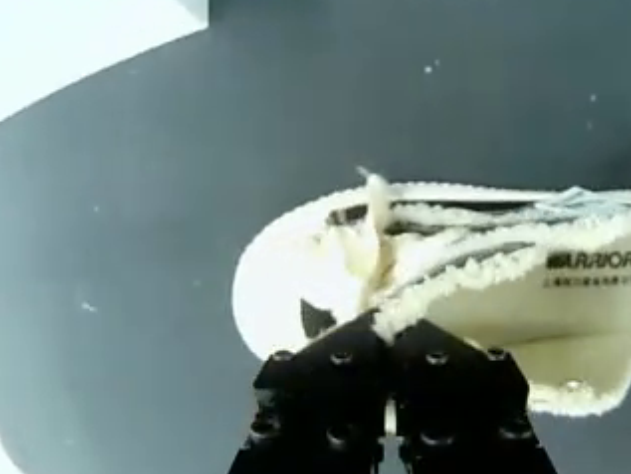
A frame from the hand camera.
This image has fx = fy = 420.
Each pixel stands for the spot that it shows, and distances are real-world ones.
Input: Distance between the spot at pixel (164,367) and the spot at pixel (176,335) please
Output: Approx. 2.9 centimeters
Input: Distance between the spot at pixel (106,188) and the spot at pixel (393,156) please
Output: Approx. 20.4 centimeters
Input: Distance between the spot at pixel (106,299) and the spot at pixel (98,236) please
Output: Approx. 4.6 centimeters
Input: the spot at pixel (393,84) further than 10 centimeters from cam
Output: Yes
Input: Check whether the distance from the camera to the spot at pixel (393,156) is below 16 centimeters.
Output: No
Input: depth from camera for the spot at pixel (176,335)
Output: Approx. 26.9 centimeters
